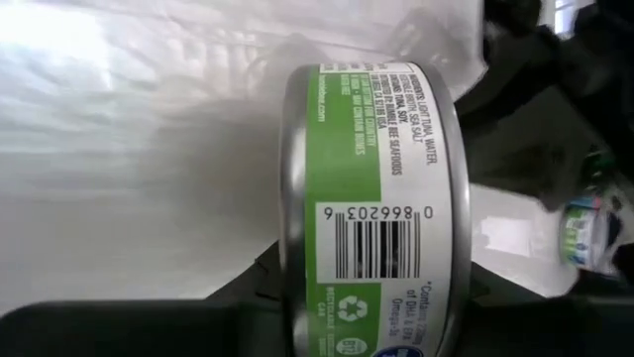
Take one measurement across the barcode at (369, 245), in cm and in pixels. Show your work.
Real span ≈ 1.5 cm
Edge pixels: (336, 246), (419, 245)
Span in the image = √((419 − 336)² + (246 − 245)²) = 83 px
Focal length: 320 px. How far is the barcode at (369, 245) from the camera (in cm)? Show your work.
Distance from the camera = focal length × real span / span in the image = 320 × 1.5 / 83 = 5.8 cm
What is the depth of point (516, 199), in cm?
28.7
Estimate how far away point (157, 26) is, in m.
0.097
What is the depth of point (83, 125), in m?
0.087
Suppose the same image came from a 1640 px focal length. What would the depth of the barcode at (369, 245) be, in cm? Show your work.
Distance from the camera = focal length × real span / span in the image = 1640 × 1.5 / 83 = 29.6 cm
